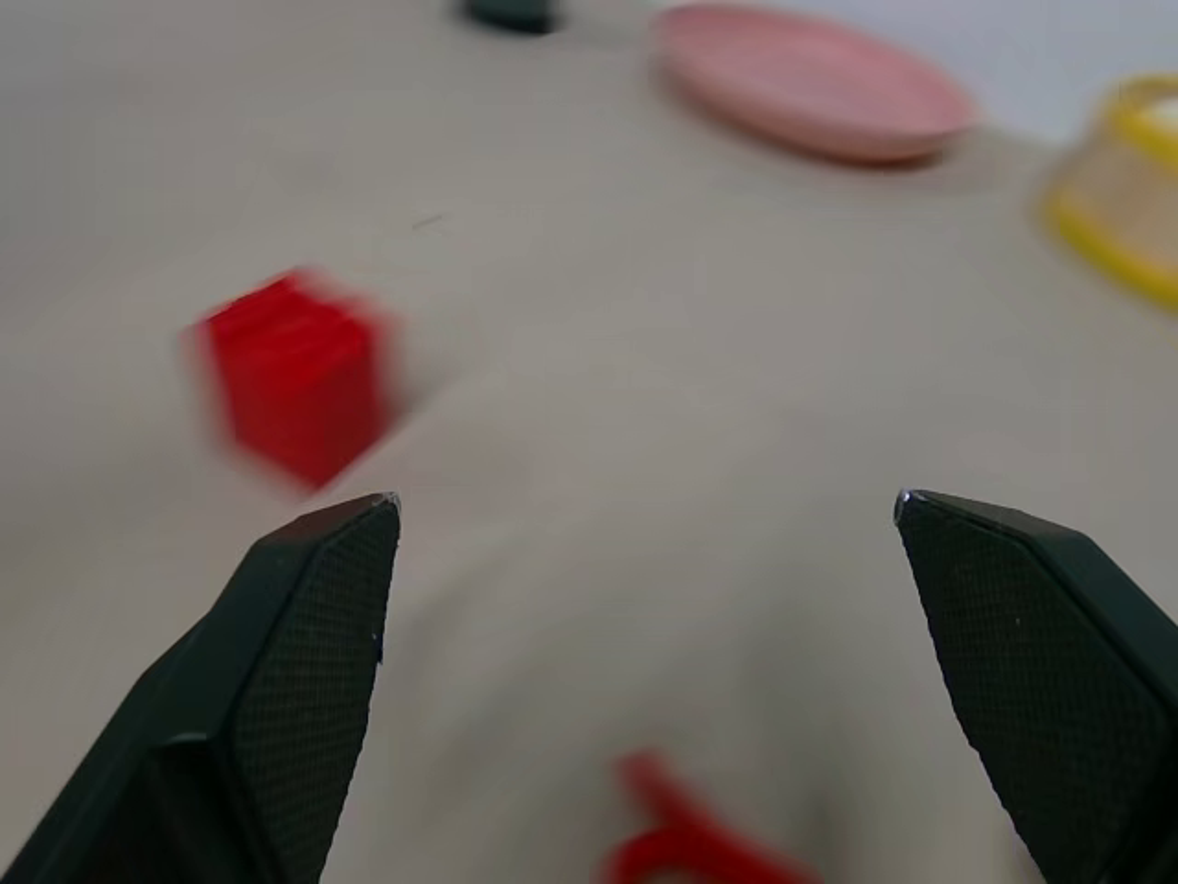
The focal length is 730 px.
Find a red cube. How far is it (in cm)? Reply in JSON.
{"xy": [297, 350], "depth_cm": 15.9}
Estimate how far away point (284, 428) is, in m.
0.165
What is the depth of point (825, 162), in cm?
37.7
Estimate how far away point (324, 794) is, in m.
0.072
